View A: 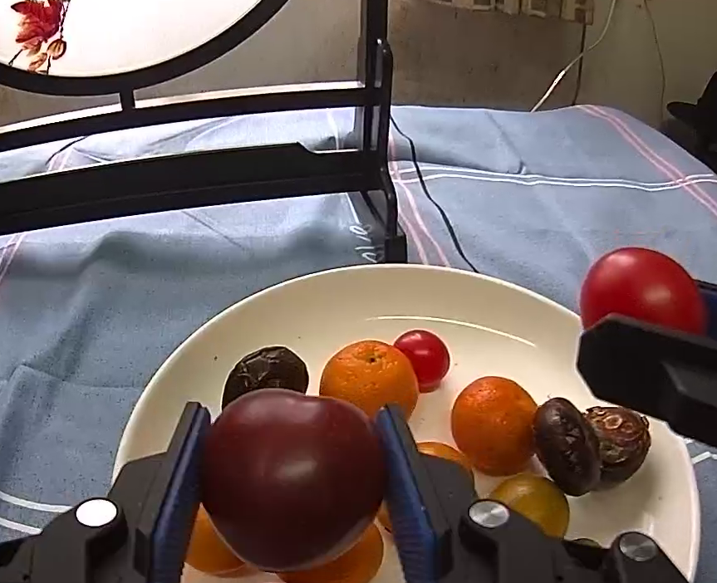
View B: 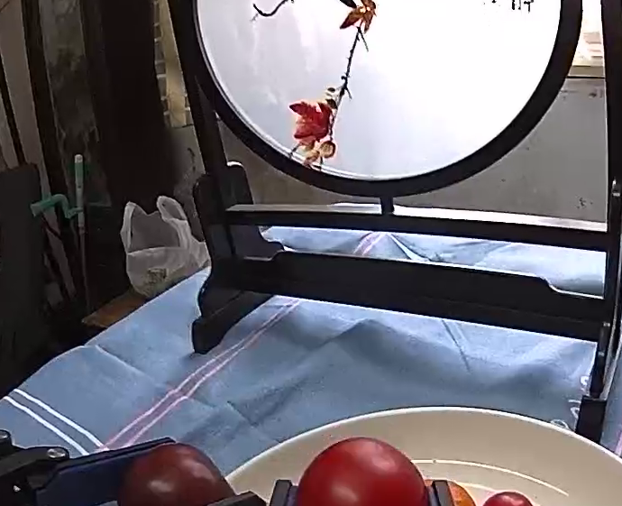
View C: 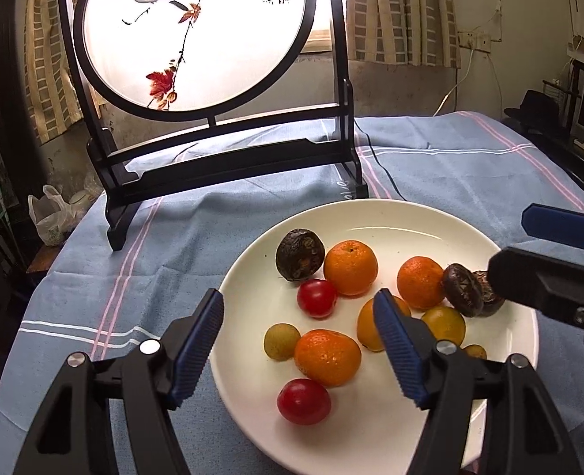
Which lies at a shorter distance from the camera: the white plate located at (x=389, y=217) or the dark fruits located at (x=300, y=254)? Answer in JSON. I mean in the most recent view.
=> {"estimate": "dark fruits"}
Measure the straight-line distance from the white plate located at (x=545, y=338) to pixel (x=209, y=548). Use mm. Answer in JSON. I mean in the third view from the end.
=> {"estimate_mm": 202}
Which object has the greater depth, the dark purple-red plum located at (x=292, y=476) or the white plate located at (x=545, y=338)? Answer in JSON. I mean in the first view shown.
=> {"estimate": "white plate"}
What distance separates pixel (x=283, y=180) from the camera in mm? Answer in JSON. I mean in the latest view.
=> {"estimate_mm": 393}
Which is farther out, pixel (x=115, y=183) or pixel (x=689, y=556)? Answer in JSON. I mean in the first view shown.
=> {"estimate": "pixel (x=115, y=183)"}
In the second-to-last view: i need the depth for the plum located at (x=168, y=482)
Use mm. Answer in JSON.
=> {"estimate_mm": 157}
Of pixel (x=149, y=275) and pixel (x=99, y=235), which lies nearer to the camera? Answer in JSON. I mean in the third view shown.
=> {"estimate": "pixel (x=149, y=275)"}
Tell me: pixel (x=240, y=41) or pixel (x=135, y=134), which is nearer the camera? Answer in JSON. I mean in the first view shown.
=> {"estimate": "pixel (x=240, y=41)"}
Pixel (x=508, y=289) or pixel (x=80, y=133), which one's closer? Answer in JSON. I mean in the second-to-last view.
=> {"estimate": "pixel (x=508, y=289)"}
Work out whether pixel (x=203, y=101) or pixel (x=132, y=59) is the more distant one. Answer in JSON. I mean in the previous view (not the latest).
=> {"estimate": "pixel (x=132, y=59)"}
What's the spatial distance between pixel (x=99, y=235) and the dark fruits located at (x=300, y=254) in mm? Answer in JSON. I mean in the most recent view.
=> {"estimate_mm": 322}
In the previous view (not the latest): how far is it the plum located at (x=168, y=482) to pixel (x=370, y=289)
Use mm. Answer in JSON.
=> {"estimate_mm": 303}
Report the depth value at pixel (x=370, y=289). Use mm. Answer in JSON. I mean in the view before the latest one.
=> {"estimate_mm": 443}
